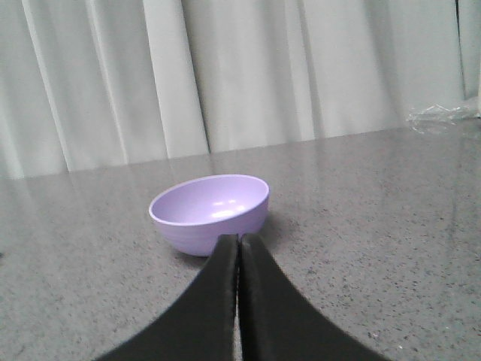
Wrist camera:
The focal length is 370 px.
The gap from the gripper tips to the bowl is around 0.349 m.
